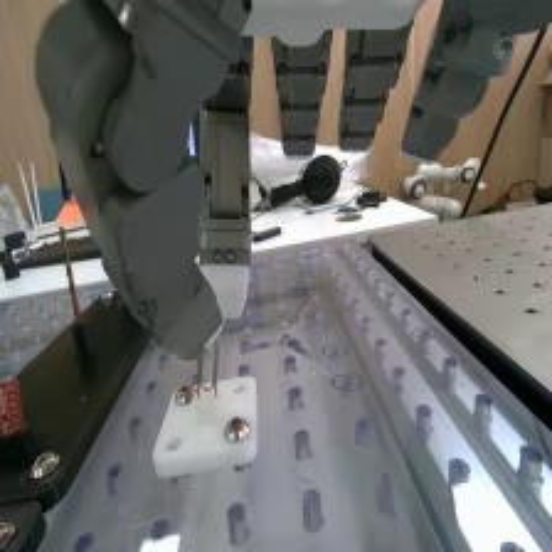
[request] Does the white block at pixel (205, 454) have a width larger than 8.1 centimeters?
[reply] No
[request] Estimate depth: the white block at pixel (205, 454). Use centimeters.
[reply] 12.4
